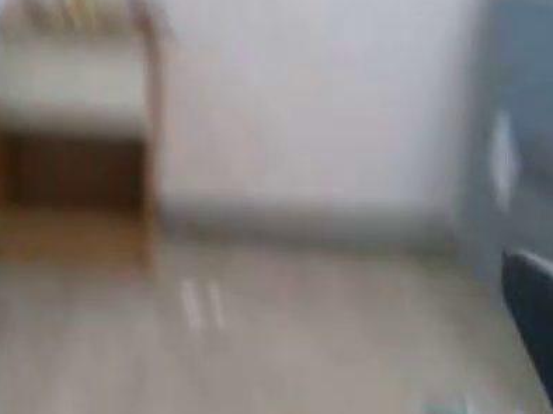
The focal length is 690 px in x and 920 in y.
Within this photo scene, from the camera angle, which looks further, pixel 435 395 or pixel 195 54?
pixel 195 54

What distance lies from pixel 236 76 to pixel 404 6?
455mm

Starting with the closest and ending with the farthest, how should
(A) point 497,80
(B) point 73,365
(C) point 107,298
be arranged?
(B) point 73,365, (C) point 107,298, (A) point 497,80

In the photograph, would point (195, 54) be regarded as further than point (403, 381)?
Yes

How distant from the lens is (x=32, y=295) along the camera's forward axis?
4.716 feet

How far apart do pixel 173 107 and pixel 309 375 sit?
2.674 feet

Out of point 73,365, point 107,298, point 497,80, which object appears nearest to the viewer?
point 73,365

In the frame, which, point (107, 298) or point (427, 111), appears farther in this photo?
point (427, 111)

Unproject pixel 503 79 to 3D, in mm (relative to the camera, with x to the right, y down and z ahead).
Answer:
(531, -227, 1781)

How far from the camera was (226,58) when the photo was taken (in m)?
1.870

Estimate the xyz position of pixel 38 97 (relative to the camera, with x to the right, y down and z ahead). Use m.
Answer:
(-0.536, -0.187, 1.496)

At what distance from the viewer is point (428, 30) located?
6.286 ft

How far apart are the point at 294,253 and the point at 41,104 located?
2.362 feet

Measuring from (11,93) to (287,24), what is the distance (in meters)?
0.744

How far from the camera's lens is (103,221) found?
1.674 m

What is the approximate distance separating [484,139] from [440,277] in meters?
0.273

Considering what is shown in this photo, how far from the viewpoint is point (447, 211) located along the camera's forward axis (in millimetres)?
2017

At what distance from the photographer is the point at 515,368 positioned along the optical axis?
4.622 feet

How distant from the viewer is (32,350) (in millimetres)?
1226

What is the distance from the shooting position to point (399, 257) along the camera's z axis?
1.915 metres

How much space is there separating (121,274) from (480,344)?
79.1cm

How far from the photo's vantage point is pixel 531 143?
148.7cm

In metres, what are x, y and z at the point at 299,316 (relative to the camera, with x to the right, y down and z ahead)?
(0.044, 0.178, 1.504)
